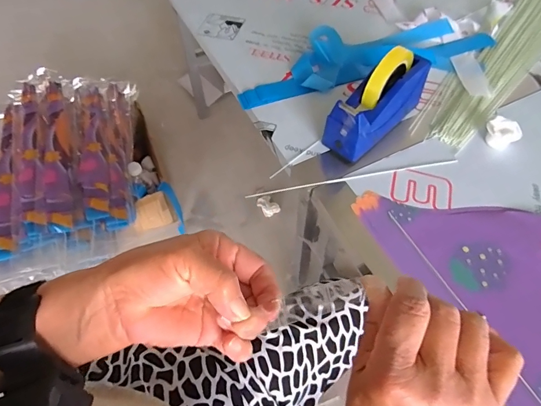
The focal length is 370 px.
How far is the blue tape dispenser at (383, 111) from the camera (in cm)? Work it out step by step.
Edges: (330, 150), (423, 58)
True span: about 21.8 cm
Span in pixels = sqrt((423 - 330)^2 + (150 - 58)^2) = 131 px
Distance = focal length * true span / span in pixels = 370 * 21.8 / 131 = 61.6 cm
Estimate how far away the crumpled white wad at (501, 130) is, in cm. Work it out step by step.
Edges: (485, 134), (522, 134)
True span: about 6.4 cm
Span in pixels = 522 - 485 = 37 px
Distance = focal length * true span / span in pixels = 370 * 6.4 / 37 = 64.0 cm
